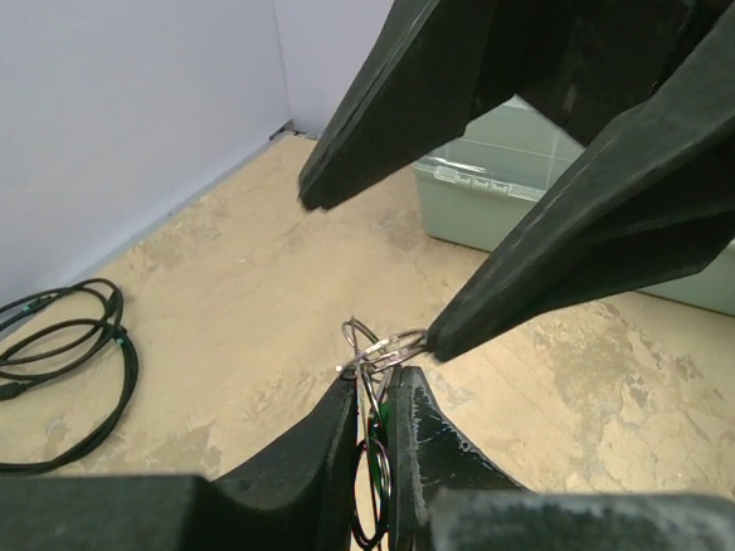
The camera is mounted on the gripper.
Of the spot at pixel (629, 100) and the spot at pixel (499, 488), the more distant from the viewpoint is the spot at pixel (629, 100).
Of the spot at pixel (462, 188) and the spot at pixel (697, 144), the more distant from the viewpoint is the spot at pixel (462, 188).
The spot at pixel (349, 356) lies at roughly 54.6cm from the camera.
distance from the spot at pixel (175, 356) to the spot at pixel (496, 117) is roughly 40.1cm
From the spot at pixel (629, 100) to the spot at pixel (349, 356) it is 44.0cm.
